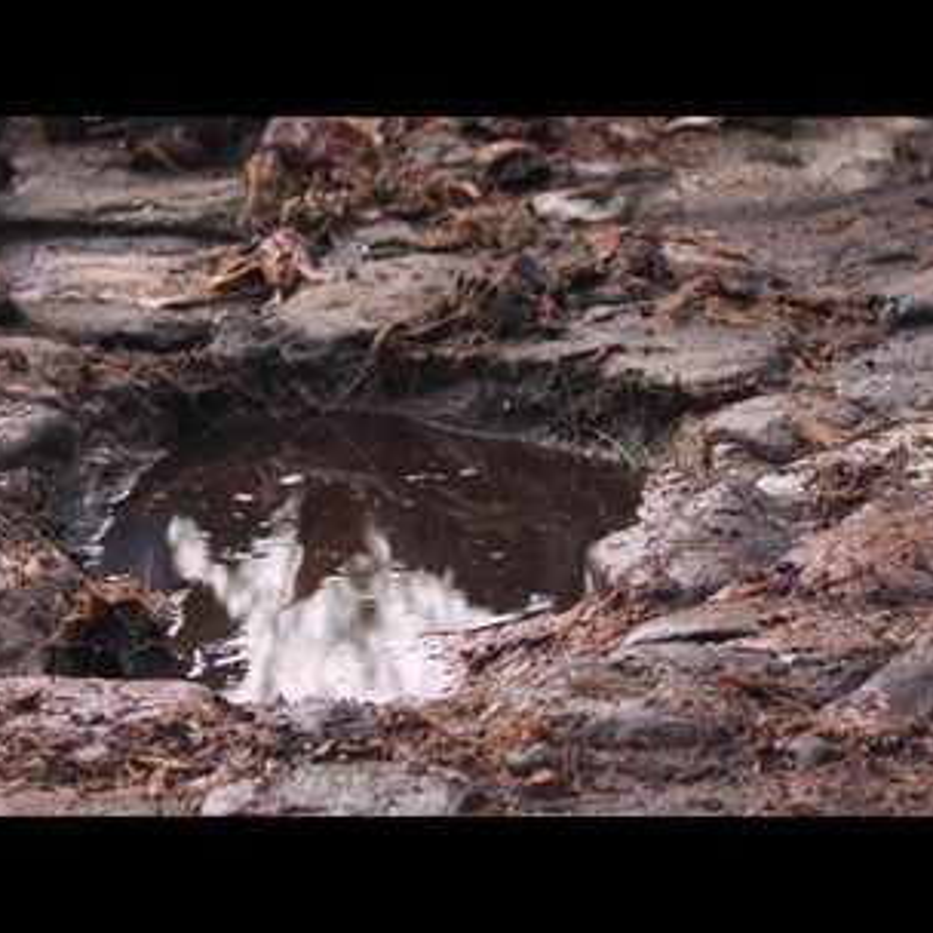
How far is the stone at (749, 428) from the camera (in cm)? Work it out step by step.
Opposite edges: (702, 428), (799, 428)
True span ≈ 24.0 cm
Span in the image = 799 - 702 = 97 px
Focal length ≈ 2060 px
Depth = focal length · true span / span in the image = 2060 · 24.0 / 97 = 509.7 cm
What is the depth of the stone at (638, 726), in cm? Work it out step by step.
Opposite edges: (581, 726), (711, 727)
True span ≈ 21.9 cm
Span in the image = √((711 - 581)² + (727 - 726)²) = 130 px
Depth = focal length · true span / span in the image = 2060 · 21.9 / 130 = 347.0 cm
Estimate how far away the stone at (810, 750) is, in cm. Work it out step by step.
Opposite edges: (781, 757), (841, 740)
True span ≈ 10.2 cm
Span in the image = √((841 - 781)² + (757 - 740)²) = 62 px
Depth = focal length · true span / span in the image = 2060 · 10.2 / 62 = 338.9 cm
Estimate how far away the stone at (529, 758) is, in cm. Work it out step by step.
Opposite edges: (506, 765), (559, 752)
True span ≈ 9.0 cm
Span in the image = √((559 - 506)² + (765 - 752)²) = 55 px
Depth = focal length · true span / span in the image = 2060 · 9.0 / 55 = 337.1 cm
